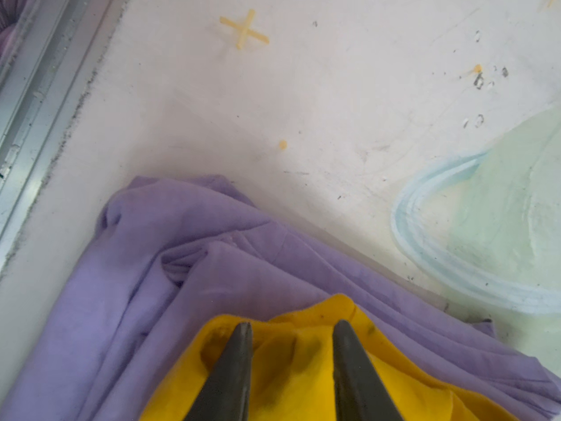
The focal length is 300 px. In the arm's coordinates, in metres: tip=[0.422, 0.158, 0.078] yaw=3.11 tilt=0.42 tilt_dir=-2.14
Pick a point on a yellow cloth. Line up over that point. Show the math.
Yellow cloth: pixel (451, 416)
Going straight down, the gripper lands at: (287, 331)
Offset right in the image ≈ 0.076 m
Offset up in the image ≈ -0.053 m
Image right, in the arm's axes = (cos(yaw), sin(yaw)) = (cos(3.11), sin(3.11)) = (-1.000, 0.032)
Image up, in the arm's axes = (-sin(yaw), cos(yaw)) = (-0.032, -1.000)
Move = offset right × image right + offset up × image up = 0.076 × (-1.000, 0.032) + (-0.053) × (-0.032, -1.000) = (-0.074, 0.055) m
Target = tip + move = (0.422, 0.158) + (-0.074, 0.055) = (0.348, 0.213) m
Distance to move = √((-0.074)² + 0.055²) = 0.092 m
Lined up before the move (within 0.02 m)? 0.092 ≥ 0.02, so no
